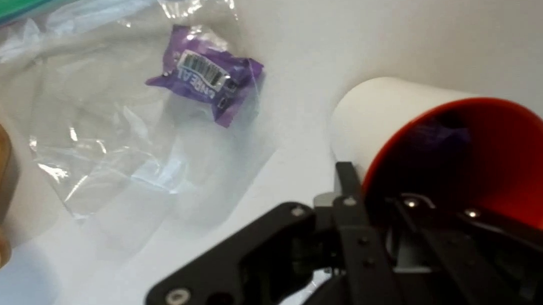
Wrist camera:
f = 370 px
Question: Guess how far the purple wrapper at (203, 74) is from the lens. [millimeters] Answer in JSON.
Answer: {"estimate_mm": 234}

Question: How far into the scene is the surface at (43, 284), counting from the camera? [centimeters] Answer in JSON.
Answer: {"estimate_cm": 31.5}

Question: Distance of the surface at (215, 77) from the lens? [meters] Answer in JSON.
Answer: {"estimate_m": 0.234}

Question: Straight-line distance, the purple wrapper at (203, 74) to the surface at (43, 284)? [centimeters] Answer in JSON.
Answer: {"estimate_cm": 23.0}

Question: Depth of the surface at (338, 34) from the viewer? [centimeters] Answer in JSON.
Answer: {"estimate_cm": 23.3}

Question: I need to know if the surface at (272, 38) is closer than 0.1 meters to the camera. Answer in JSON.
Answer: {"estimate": false}

